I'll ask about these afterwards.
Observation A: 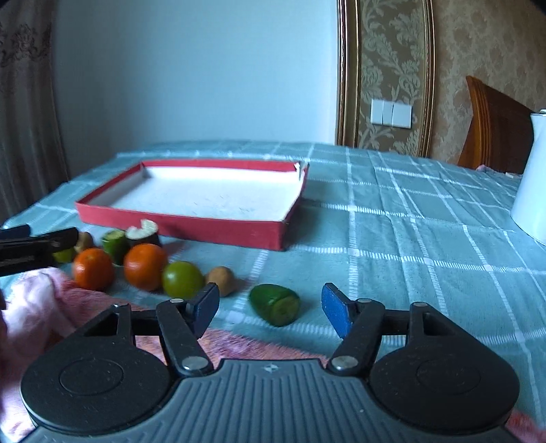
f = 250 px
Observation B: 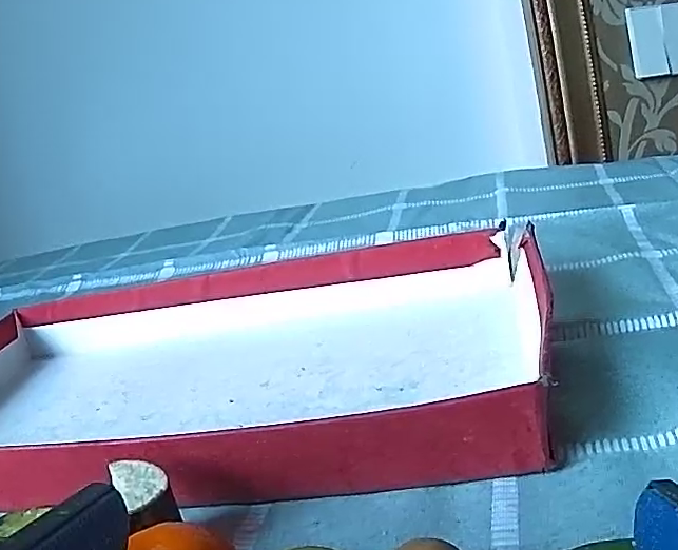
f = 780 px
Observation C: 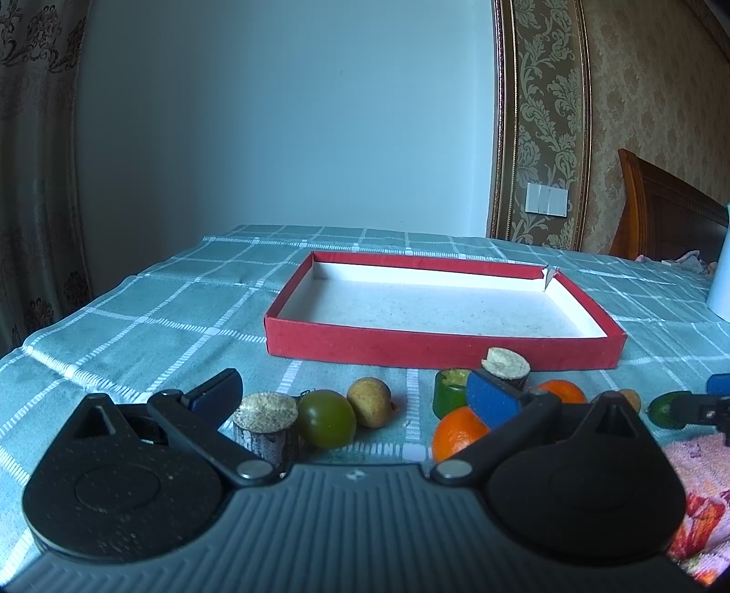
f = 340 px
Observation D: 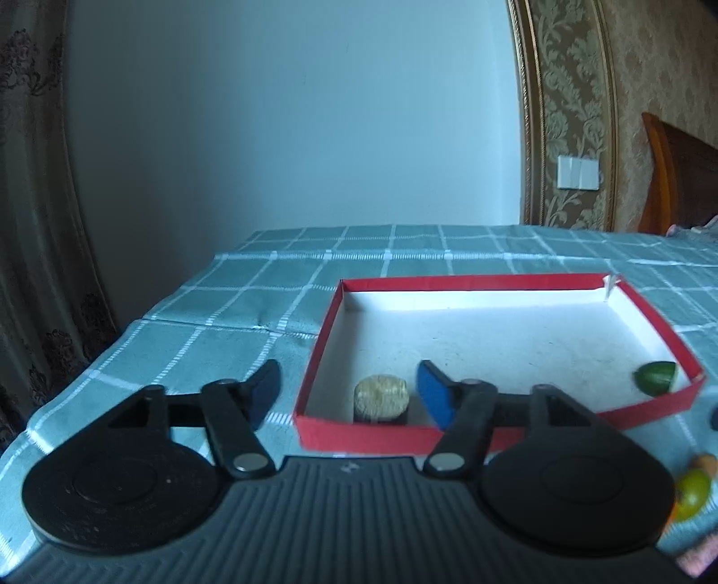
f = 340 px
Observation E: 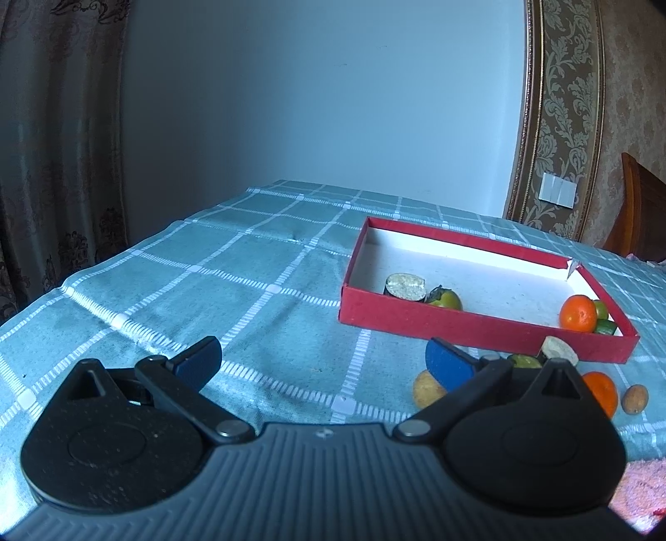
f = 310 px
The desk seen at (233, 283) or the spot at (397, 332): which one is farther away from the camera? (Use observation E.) The desk seen at (233, 283)
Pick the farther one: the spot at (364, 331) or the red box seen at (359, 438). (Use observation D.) The spot at (364, 331)
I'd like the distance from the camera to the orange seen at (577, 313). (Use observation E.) 220 mm
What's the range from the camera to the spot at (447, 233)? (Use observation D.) 589 mm
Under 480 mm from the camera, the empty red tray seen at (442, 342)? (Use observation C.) Yes
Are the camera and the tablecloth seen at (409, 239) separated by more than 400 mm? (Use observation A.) No
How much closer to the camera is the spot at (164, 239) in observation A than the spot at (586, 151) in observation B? 647 mm
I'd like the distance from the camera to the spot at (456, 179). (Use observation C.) 929 mm
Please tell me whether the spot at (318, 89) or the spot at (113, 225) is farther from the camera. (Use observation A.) The spot at (318, 89)
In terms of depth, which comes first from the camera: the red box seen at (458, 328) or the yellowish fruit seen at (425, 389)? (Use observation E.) The yellowish fruit
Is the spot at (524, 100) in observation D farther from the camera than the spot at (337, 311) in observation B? Yes
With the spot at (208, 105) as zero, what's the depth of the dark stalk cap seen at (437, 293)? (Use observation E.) -551 mm
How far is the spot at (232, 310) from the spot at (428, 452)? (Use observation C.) 243 mm
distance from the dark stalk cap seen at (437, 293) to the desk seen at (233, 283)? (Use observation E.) 181 mm
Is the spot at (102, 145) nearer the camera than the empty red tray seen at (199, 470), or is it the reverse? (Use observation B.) The empty red tray seen at (199, 470)
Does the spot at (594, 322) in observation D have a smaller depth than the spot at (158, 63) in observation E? Yes
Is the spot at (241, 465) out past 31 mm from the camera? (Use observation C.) Yes
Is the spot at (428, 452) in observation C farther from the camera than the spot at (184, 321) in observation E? No
